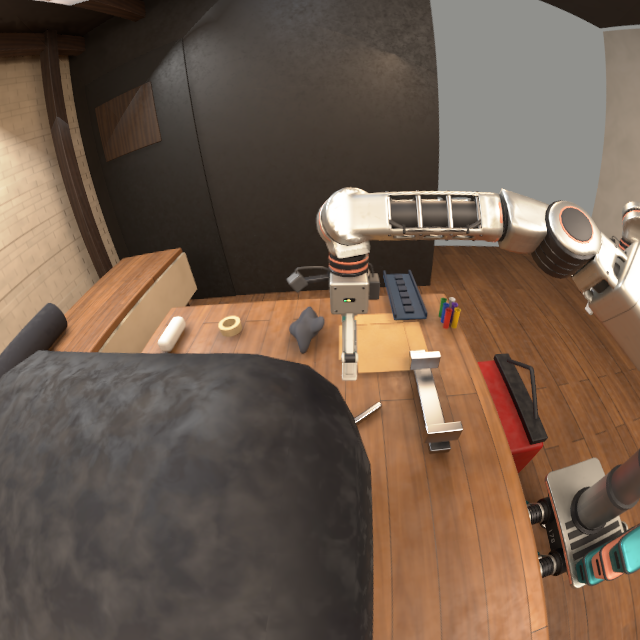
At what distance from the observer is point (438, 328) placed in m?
1.046

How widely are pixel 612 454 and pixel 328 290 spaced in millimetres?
2829

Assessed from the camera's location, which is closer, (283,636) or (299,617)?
(283,636)

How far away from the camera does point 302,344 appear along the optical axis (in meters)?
0.992

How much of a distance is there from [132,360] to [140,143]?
263.4 cm

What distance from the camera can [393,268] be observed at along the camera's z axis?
276.8cm

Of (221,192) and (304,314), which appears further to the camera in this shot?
(221,192)

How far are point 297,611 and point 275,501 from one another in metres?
0.122

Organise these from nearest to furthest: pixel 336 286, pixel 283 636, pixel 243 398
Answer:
pixel 283 636 < pixel 243 398 < pixel 336 286

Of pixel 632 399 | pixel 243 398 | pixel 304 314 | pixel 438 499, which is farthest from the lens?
pixel 632 399

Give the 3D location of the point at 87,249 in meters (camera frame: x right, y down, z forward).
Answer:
(-2.164, -0.656, 2.140)

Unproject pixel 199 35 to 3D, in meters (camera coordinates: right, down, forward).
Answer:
(-0.974, -2.300, 1.487)

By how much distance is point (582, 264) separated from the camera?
0.986ft

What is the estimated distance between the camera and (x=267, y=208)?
247.2 cm

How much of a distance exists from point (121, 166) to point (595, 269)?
10.746 ft

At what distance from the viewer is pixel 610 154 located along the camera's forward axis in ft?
6.060

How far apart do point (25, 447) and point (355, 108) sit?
257.2 cm

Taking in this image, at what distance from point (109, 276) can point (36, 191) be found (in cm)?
110.7

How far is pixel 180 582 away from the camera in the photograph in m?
0.176

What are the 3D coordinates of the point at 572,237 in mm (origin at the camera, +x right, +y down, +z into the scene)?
(334, -109, 286)

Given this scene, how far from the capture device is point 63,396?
14.17 inches

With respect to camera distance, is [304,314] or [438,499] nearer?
[438,499]

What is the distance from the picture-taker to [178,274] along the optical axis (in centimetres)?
222.6
